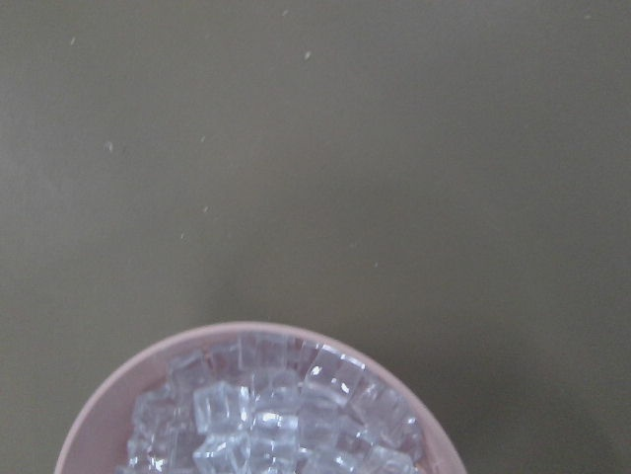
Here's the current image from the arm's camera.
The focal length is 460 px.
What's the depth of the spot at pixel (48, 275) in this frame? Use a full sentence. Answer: The spot at pixel (48, 275) has a depth from the camera of 27.9 cm.
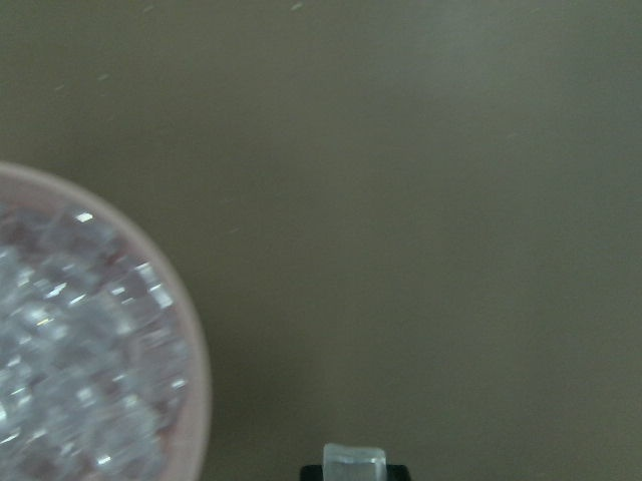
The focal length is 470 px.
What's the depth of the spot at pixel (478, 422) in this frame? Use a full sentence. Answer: The spot at pixel (478, 422) has a depth from the camera of 31.9 cm.
